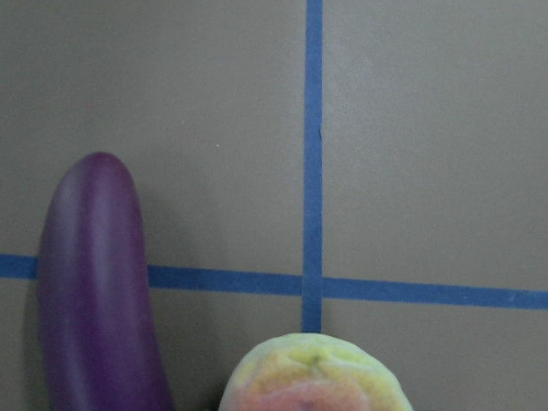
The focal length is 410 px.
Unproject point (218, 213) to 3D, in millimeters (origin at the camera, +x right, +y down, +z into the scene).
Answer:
(-27, 4, 199)

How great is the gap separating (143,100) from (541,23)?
10.42 inches

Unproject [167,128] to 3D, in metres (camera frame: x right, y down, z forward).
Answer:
(-0.054, -0.039, 0.206)

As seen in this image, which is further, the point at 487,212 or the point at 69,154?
the point at 487,212

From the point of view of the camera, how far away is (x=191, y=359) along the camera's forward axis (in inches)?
7.10

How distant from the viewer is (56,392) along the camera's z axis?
14.9 centimetres

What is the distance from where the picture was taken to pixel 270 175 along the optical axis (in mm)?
209

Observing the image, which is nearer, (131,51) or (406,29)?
(131,51)

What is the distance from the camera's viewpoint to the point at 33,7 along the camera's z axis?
0.210 meters

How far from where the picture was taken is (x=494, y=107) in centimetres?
24.6

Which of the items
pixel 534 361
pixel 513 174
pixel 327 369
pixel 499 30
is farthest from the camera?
pixel 499 30

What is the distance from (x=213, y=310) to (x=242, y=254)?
0.029m

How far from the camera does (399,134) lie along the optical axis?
0.751 ft

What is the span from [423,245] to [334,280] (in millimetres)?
53

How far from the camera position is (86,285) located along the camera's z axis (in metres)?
0.154

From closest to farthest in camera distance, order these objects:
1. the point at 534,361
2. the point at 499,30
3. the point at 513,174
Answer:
the point at 534,361, the point at 513,174, the point at 499,30

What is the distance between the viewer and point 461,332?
204 millimetres

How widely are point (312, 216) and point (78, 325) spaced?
0.114 m

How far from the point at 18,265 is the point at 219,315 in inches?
3.55

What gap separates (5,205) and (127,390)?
10.1cm

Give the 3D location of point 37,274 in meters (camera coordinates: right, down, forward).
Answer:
(-0.097, 0.028, 0.167)

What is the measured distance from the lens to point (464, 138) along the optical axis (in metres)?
0.236

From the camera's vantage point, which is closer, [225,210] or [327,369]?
[327,369]
